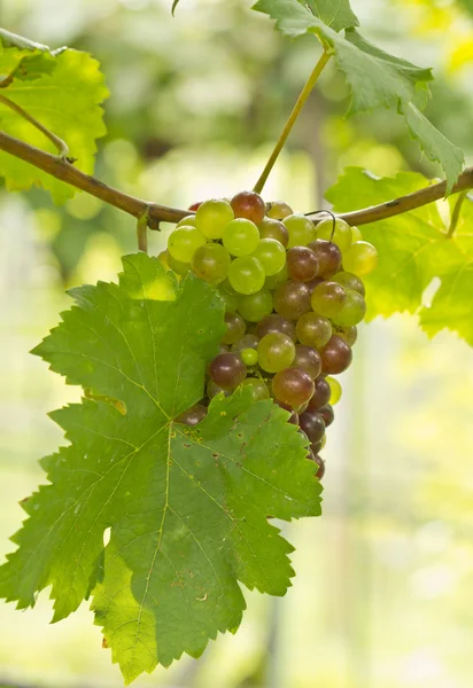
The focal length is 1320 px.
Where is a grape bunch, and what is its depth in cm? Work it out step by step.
Pixel: (277, 304)
Edge pixels: (242, 192), (323, 474)
Size in pixels = sqrt((323 - 242)^2 + (474 - 192)^2) = 293 px
Physical size ≈ 15.8 cm
Depth = focal length * physical size / size in pixels = 1320 * 15.8 / 293 = 71.2 cm
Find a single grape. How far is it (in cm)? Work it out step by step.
Pixel: (293, 387)
Edge pixels: (273, 377), (311, 396)
Size in pixels = sqrt((311 - 273)^2 + (396 - 377)^2) = 42 px
Physical size ≈ 2.2 cm
Depth = focal length * physical size / size in pixels = 1320 * 2.2 / 42 = 69.1 cm
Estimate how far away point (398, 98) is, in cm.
66.0
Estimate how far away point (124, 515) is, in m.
0.678
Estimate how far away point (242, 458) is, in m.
0.671
